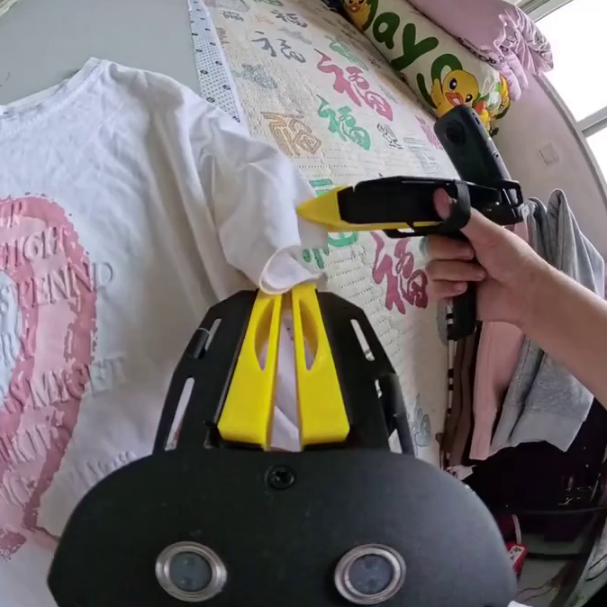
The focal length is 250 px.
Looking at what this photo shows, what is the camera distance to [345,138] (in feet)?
1.190

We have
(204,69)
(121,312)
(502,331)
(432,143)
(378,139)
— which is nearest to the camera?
(121,312)

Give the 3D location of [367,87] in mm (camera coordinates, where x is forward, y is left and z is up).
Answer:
(493, -179, 550)

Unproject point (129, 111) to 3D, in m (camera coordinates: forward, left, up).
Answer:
(0.171, 0.178, 0.194)

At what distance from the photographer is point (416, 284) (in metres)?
0.371

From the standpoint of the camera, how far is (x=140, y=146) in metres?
0.176

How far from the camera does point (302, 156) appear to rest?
0.300 m

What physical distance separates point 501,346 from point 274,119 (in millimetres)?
483

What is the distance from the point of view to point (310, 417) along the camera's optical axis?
68 millimetres

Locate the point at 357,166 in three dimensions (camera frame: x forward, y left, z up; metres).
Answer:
(0.359, -0.090, 0.215)

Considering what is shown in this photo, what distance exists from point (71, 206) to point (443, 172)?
2.581 ft

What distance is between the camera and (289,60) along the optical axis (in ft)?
1.159

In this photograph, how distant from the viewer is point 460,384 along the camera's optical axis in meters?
0.371

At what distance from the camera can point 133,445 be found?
0.141 m

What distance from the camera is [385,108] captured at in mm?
503

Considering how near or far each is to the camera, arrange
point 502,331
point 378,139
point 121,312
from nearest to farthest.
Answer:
point 121,312, point 502,331, point 378,139

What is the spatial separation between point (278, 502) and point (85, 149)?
283 millimetres

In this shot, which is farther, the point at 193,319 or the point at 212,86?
the point at 212,86

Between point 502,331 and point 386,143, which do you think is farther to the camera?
point 386,143

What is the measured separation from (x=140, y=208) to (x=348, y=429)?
0.708ft

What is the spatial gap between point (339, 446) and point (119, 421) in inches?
6.47

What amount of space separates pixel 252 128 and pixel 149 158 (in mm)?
147

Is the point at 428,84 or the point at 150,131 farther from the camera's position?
the point at 428,84
